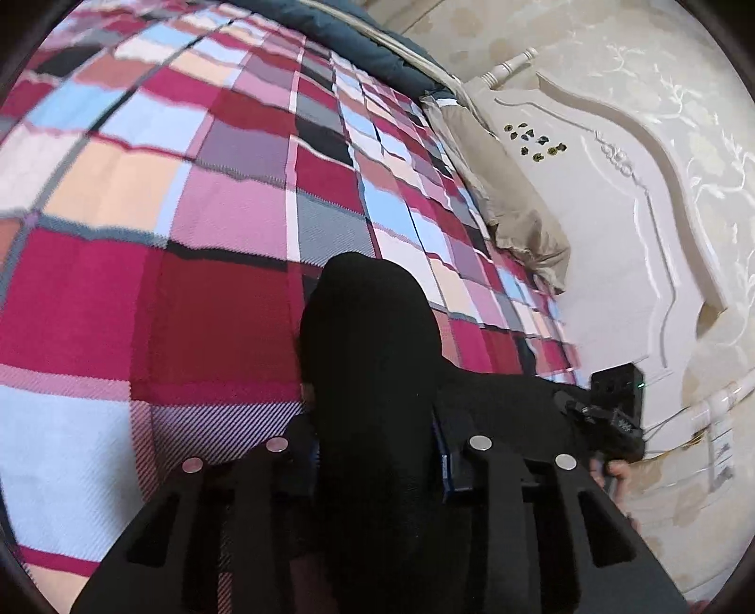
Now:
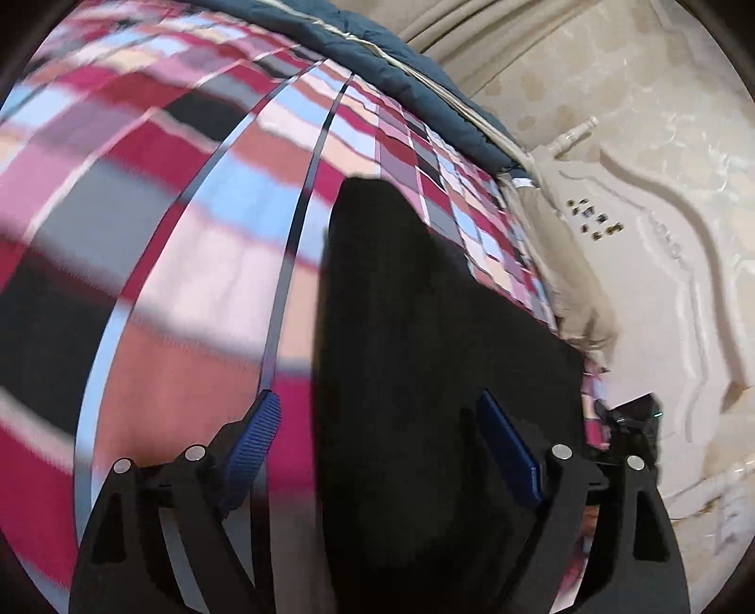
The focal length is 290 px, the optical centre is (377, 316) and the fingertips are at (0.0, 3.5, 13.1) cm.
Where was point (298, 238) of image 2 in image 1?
[102, 123]
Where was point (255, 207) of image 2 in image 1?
[74, 111]
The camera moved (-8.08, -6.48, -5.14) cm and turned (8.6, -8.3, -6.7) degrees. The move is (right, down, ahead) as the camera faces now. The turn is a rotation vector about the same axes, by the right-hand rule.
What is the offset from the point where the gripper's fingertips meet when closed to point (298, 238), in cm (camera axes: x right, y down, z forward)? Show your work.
Same point in image 1: (102, 123)
Lens distortion: too large to triangulate
Estimated depth ≈ 16.5 cm
Right of the camera ≈ -4.8 cm
Down from the camera ≈ -4.6 cm
From the fingertips = (right, down, depth) - fingertips = (-4.8, -4.6, 16.5) - (0.0, 3.5, 13.1) = (-4.8, -8.1, 3.4) cm
Would closing now pinch that exact spot? no
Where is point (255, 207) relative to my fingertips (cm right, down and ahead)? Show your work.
Same point in image 1: (74, 111)
Lens distortion: too large to triangulate
Estimated depth ≈ 15.1 cm
Right of the camera ≈ -7.2 cm
Down from the camera ≈ -6.4 cm
From the fingertips = (right, down, depth) - fingertips = (-7.2, -6.4, 15.1) - (0.0, 3.5, 13.1) = (-7.2, -9.9, 2.0) cm
Would closing now pinch that exact spot? no
